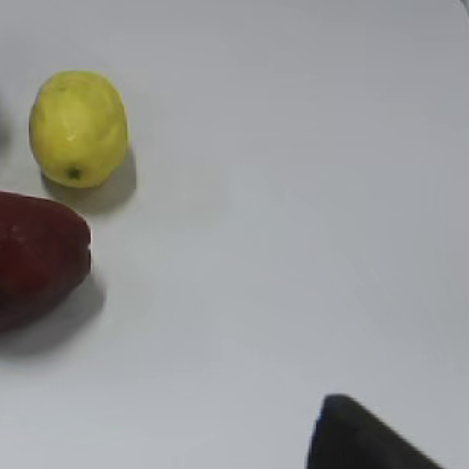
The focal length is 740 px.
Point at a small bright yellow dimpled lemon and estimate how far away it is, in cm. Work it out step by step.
Location: (80, 127)
Edge pixels: (80, 71), (80, 188)
Size in pixels = 188 − 71 = 117 px
True size ≈ 7.0 cm
Distance = focal length × true size / size in pixels = 740 × 7.0 / 117 = 44.3 cm
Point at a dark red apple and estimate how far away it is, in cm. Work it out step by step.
Location: (11, 260)
Edge pixels: (10, 193), (16, 329)
Size in pixels = √((16 − 10)² + (329 − 193)²) = 136 px
True size ≈ 7.0 cm
Distance = focal length × true size / size in pixels = 740 × 7.0 / 136 = 38.1 cm
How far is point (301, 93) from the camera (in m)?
0.549
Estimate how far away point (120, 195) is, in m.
0.473
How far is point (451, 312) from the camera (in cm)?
43.7
